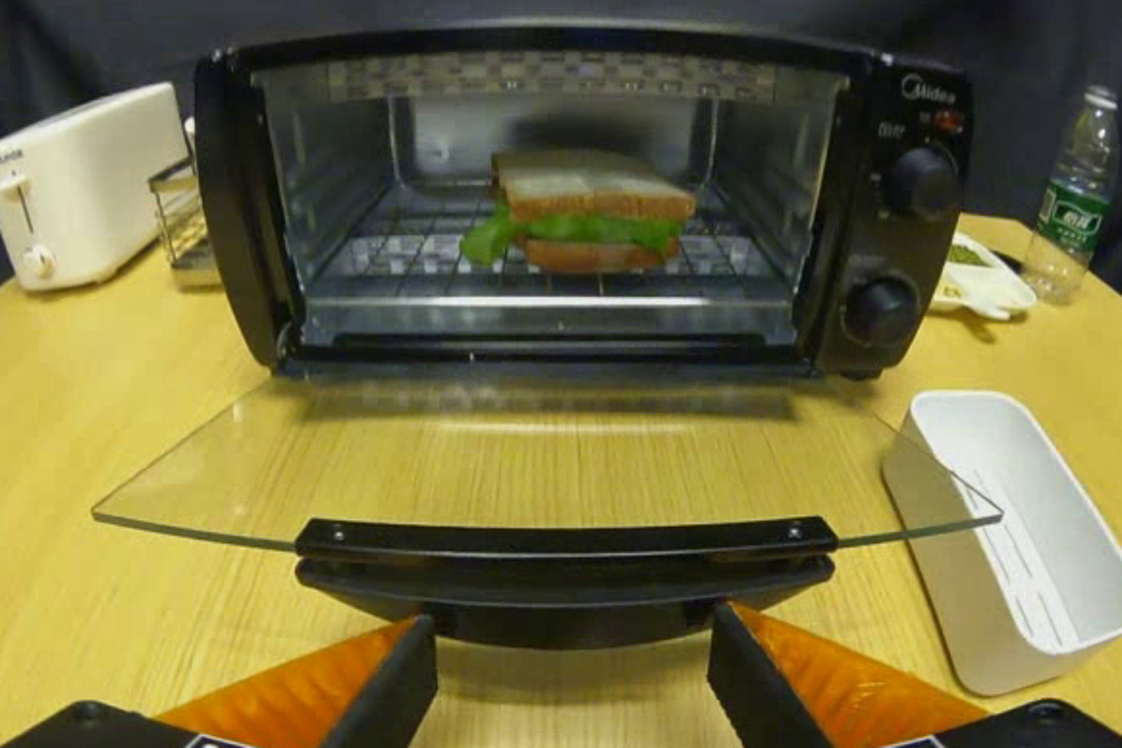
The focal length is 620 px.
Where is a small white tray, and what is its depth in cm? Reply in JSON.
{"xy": [1034, 588], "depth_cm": 19.5}
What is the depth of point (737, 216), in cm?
36.5
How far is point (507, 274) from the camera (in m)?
0.328
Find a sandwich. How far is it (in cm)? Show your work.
Location: (588, 213)
Edge pixels: (496, 203), (684, 222)
Apparent size = √((684 - 496)² + (222 - 203)²) = 189 px
Real size ≈ 10.2 cm
Distance from the camera = focal length × real size / apparent size = 620 × 10.2 / 189 = 33.5 cm
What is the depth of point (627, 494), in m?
0.256
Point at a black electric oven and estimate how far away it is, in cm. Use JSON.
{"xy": [357, 126], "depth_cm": 33.8}
